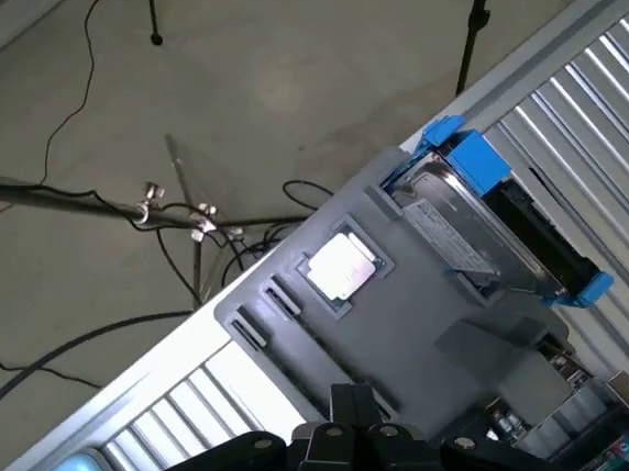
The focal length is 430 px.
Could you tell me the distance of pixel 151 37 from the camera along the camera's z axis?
1.258 metres

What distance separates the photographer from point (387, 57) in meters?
1.260

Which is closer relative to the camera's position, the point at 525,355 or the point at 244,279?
the point at 525,355

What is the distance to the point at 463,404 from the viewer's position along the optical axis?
1.138 feet

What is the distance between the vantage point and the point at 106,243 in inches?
48.30

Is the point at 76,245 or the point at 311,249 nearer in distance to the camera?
the point at 311,249

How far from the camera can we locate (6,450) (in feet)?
3.931

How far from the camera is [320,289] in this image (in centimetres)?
34.2

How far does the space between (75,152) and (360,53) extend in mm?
874

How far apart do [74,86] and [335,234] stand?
48.54 inches

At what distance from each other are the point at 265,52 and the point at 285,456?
1307 millimetres

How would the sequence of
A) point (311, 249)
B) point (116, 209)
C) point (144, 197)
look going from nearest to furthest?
point (311, 249)
point (116, 209)
point (144, 197)

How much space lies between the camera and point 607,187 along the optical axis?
0.368 m

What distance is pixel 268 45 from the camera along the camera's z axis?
1.262m

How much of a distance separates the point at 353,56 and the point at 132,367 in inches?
44.65

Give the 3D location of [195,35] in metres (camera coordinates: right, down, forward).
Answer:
(-0.350, -0.588, 1.261)

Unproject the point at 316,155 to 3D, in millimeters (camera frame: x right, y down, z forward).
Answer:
(5, -230, 1239)
